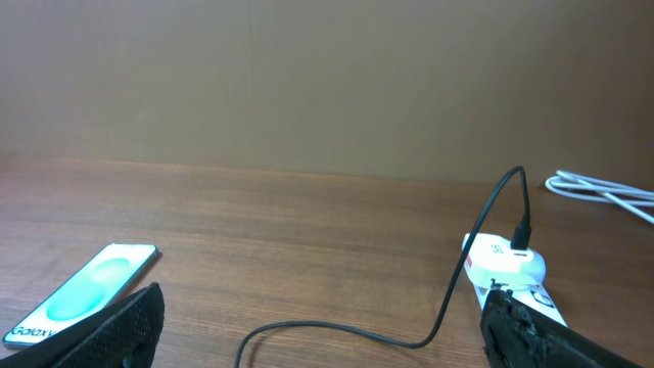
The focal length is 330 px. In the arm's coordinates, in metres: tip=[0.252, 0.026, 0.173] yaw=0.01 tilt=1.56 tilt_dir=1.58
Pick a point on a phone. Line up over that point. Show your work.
Phone: pixel (92, 289)
Spot straight below the gripper: below the picture
Offset right in the picture ≈ -0.241 m
Offset up in the picture ≈ 0.192 m
Picture right, in the arm's axes = (cos(yaw), sin(yaw)) = (cos(0.01), sin(0.01)) = (1.000, 0.010)
Picture up, in the arm's axes = (-sin(yaw), cos(yaw)) = (-0.010, 1.000)
Move = offset right * picture right + offset up * picture up = -0.241 * (1.000, 0.010) + 0.192 * (-0.010, 1.000) = (-0.243, 0.190) m
Target = tip + move = (0.252, 0.026) + (-0.243, 0.190) = (0.009, 0.216) m
Distance to move = sqrt((-0.243)^2 + 0.190^2) = 0.308 m
Already lined up (within 0.02 m)? 0.308 >= 0.02, so no
